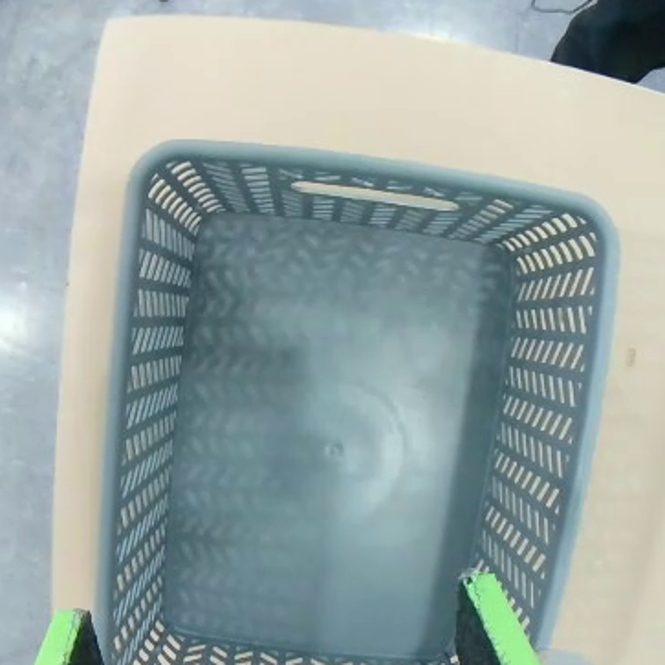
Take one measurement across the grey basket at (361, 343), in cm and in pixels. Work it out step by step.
True size ≈ 21.9 cm
Opposite edges: (110, 442), (580, 490)
Apparent size = √((580 − 110)² + (490 − 442)²) = 472 px
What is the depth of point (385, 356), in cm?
40.2
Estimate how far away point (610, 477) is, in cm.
41.4
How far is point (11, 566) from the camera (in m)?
1.357
